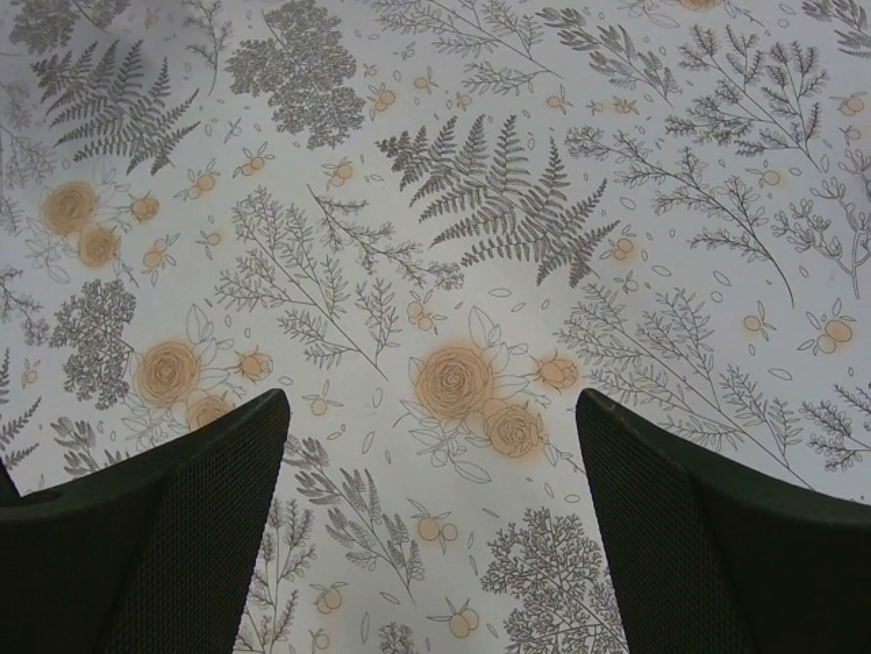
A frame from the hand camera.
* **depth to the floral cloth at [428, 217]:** 12.7 inches
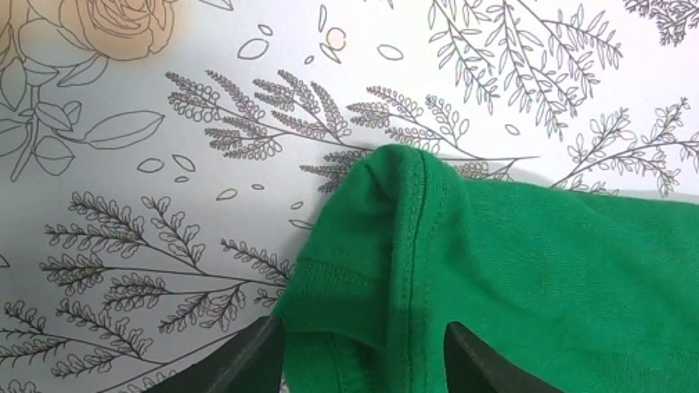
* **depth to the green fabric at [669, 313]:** 7.9 inches
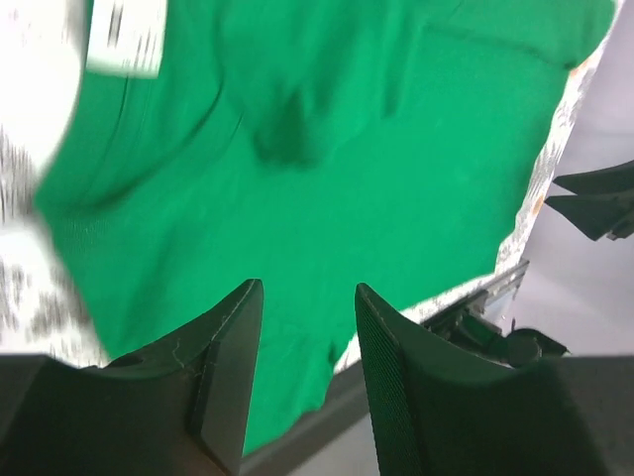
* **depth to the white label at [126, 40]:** 6.0 inches
